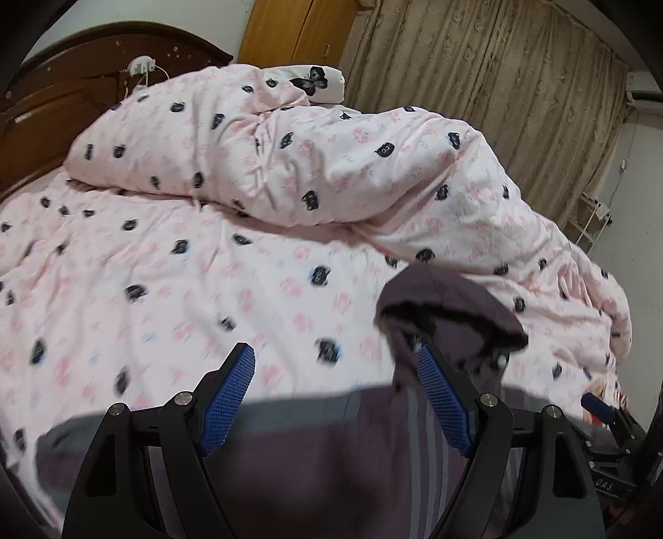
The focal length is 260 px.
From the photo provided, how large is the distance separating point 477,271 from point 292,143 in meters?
0.370

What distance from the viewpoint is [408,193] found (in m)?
0.393

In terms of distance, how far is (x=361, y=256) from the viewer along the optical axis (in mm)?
390

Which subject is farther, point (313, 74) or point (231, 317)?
point (313, 74)

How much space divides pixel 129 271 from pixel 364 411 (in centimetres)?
33.6

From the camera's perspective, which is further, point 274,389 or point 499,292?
point 499,292

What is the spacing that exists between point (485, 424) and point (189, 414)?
0.306 feet

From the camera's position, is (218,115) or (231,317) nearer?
(231,317)

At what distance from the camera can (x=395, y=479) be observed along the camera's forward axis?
0.508 ft

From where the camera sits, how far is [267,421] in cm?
18.1

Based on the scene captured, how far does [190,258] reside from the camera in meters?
0.323

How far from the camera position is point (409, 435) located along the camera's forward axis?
0.189 m

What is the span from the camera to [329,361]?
0.263 m

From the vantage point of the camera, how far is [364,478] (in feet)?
0.506

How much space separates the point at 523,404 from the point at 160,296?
1.638 feet

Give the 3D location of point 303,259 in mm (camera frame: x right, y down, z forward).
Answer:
(-43, -31, 376)

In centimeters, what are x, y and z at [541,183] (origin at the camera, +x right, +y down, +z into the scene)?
(159.9, -74.7, 134.4)

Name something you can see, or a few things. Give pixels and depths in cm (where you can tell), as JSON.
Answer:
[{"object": "dark wooden headboard", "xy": [62, 104]}, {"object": "bunched pink duvet", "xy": [332, 166], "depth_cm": 35.0}, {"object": "jacket", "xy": [311, 456], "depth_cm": 16.5}, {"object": "butterfly pillow", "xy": [315, 83], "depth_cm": 59.2}]
